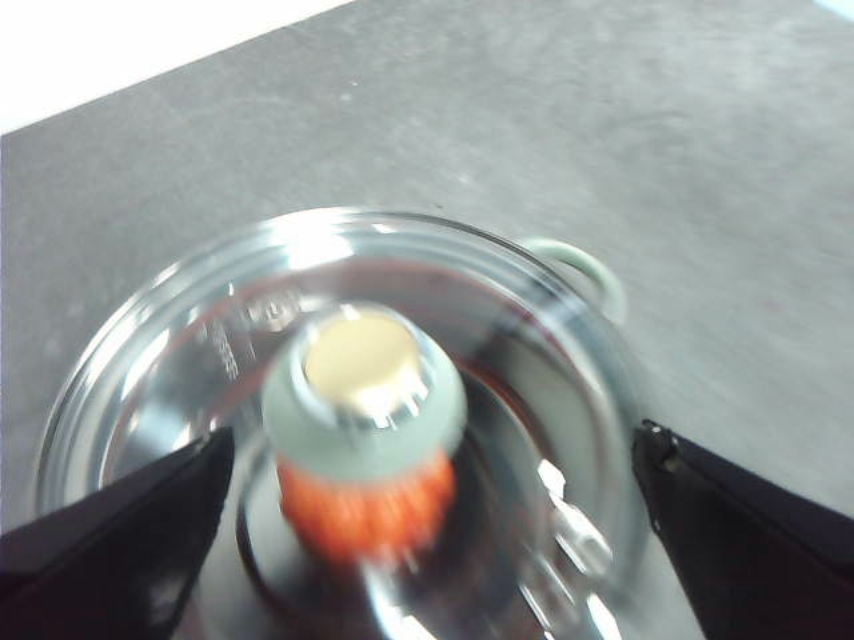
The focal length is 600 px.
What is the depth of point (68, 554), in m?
0.08
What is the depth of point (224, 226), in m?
0.47
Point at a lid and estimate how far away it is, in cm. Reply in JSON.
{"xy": [535, 547], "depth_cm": 28.7}
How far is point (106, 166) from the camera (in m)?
0.51
